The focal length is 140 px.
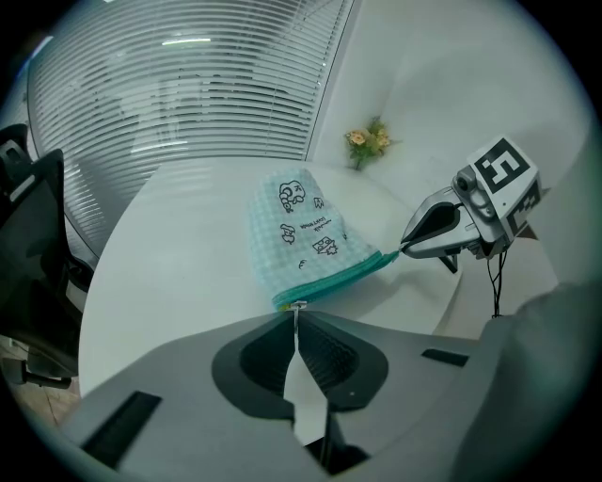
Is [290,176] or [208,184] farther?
[208,184]

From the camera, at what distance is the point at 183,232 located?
173 millimetres

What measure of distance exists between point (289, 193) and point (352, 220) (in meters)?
0.169

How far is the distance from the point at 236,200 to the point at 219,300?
18.7 centimetres

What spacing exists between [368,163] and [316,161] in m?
0.257

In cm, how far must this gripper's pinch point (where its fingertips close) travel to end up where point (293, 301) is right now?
2.3

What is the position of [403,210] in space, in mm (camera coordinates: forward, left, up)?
(430, -366, 110)

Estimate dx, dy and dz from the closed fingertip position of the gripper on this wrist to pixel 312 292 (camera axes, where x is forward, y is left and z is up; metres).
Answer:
(0.026, -0.004, 0.003)

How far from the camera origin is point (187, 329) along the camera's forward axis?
10.0cm

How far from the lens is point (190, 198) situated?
0.225 m

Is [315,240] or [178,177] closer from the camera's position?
[315,240]

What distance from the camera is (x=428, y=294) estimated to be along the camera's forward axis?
0.198 m

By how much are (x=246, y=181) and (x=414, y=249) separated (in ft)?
1.166

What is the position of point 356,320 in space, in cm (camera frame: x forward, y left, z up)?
(14.8, -6.5, -9.3)

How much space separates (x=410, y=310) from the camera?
0.557 feet

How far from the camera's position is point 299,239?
17.5 cm

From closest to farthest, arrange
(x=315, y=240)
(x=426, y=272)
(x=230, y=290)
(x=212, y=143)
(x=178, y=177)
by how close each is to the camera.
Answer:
1. (x=230, y=290)
2. (x=315, y=240)
3. (x=426, y=272)
4. (x=178, y=177)
5. (x=212, y=143)

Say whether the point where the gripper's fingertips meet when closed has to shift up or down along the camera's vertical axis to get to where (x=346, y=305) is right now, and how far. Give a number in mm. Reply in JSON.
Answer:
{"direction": "down", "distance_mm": 25}

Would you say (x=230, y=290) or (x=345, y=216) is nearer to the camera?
(x=230, y=290)

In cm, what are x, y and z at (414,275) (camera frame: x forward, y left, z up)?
(22.3, -21.6, -6.4)

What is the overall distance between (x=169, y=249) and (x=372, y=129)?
2.449ft

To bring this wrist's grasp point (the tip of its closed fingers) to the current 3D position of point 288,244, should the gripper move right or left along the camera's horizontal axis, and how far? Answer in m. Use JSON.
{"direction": "left", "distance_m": 0.022}

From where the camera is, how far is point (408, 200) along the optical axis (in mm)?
465

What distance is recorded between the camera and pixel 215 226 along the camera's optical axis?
0.195 meters

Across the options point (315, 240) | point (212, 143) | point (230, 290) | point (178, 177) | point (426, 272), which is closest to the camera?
point (230, 290)

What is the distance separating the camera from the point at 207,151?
37.3 centimetres

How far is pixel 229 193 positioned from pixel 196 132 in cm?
30.4
